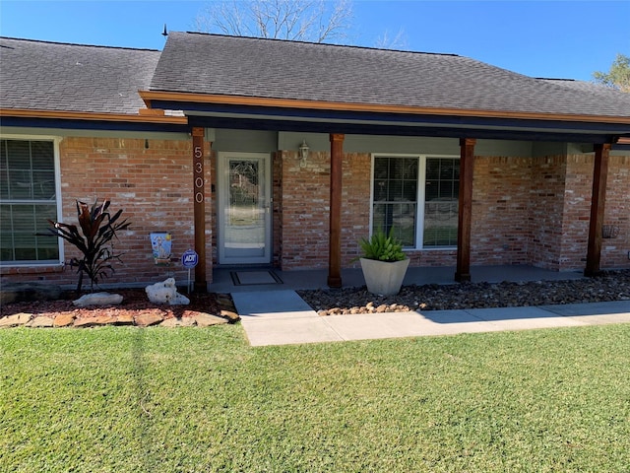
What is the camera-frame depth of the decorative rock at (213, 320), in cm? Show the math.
Opposite edges: (195, 319), (227, 320)
True size across the line of sight ≈ 38.1 cm
Size in pixels = √((227 - 195)² + (320 - 319)²) = 32 px
Focal length ≈ 460 px
Distance from the camera = focal length × true size / size in pixels = 460 × 38.1 / 32 = 547.7 cm
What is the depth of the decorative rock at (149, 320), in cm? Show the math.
Opposite edges: (135, 321), (163, 317)
True size across the line of sight ≈ 33.5 cm
Size in pixels = √((163 - 135)² + (321 - 317)²) = 28 px
Distance from the camera = focal length × true size / size in pixels = 460 × 33.5 / 28 = 550.4 cm
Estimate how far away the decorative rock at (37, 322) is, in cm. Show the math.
Opposite edges: (25, 324), (53, 324)
True size across the line of sight ≈ 30.7 cm
Size in pixels = 53 - 25 = 28 px
Distance from the camera = focal length × true size / size in pixels = 460 × 30.7 / 28 = 504.4 cm
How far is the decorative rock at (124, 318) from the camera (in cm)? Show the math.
Opposite edges: (116, 319), (134, 319)
True size across the line of sight ≈ 20.1 cm
Size in pixels = 134 - 116 = 18 px
Distance from the camera = focal length × true size / size in pixels = 460 × 20.1 / 18 = 513.7 cm
